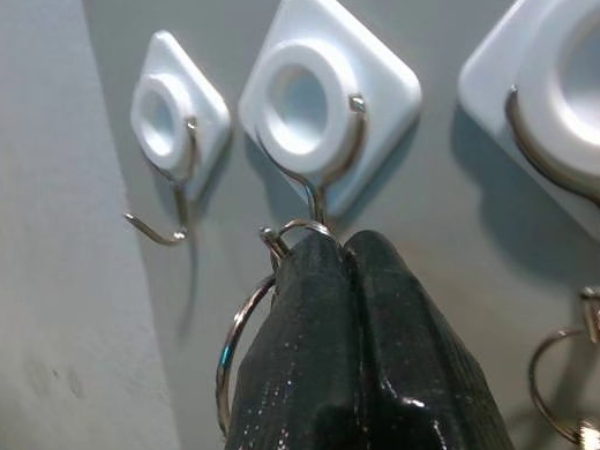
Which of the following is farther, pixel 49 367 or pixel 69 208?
pixel 49 367

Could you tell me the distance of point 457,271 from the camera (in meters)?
0.099

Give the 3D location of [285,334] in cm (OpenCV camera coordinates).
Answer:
(-0.2, 1.5, 6.6)

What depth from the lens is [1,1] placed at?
0.222 metres

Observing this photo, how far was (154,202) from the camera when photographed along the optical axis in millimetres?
180

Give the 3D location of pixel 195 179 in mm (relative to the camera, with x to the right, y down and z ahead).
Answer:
(-33, -14, 148)

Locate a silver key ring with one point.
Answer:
(229,352)

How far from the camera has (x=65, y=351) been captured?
335mm

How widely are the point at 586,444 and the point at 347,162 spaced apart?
6.7cm

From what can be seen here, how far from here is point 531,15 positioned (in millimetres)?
74

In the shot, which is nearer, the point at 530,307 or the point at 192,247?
the point at 530,307

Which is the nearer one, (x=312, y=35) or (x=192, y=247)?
(x=312, y=35)

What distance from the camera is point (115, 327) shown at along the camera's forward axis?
25.2 cm

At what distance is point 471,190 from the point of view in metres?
0.092

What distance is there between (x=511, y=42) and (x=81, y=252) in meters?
0.237

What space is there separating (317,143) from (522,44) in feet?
0.143

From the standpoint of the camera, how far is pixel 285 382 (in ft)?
0.192
